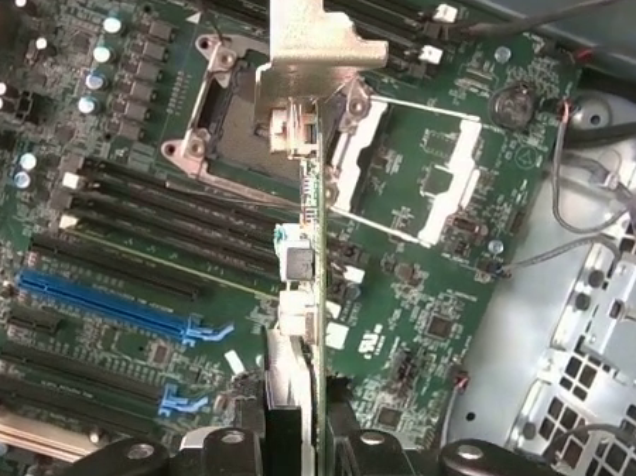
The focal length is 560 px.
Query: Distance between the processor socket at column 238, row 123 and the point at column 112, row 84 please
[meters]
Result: roughly 0.066 meters
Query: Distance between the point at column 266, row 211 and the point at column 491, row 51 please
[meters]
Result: roughly 0.143 meters
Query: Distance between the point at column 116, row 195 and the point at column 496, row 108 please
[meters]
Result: roughly 0.201 meters
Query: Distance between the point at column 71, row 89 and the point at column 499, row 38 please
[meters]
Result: roughly 0.221 meters
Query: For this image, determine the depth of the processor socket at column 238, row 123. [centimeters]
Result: roughly 28.0 centimeters
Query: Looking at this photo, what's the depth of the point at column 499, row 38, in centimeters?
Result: roughly 29.6 centimeters
